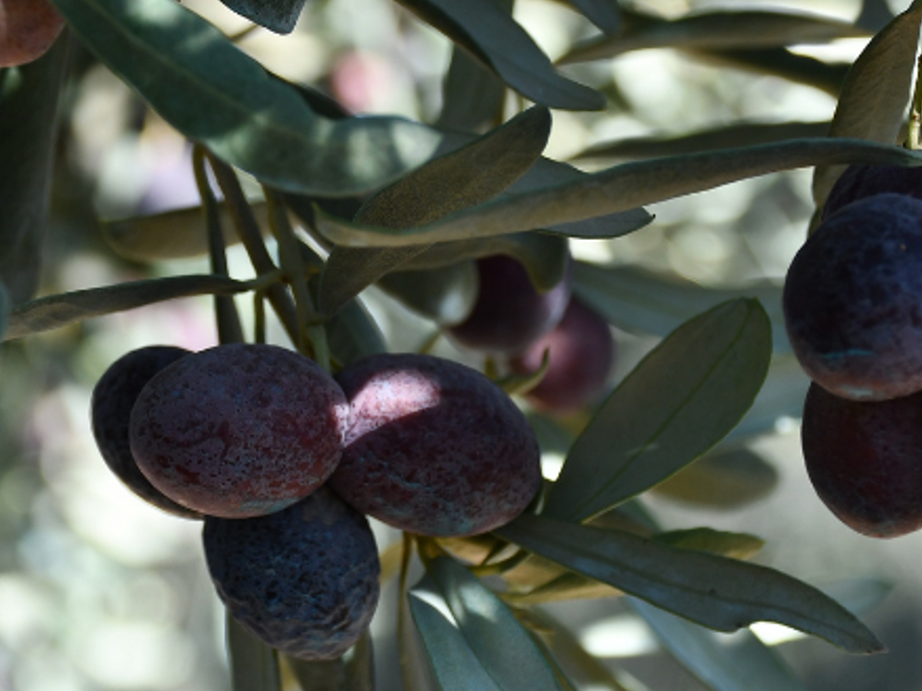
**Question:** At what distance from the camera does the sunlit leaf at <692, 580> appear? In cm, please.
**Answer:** Approximately 22.3cm.

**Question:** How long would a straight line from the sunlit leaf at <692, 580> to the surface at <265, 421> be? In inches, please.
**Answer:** Approximately 1.9in.

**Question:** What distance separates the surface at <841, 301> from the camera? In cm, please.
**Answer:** Approximately 19.4cm.

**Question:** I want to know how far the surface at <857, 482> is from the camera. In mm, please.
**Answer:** Approximately 209mm.

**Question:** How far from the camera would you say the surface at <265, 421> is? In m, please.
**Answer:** Approximately 0.219m.

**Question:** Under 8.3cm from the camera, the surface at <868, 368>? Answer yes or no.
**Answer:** No.

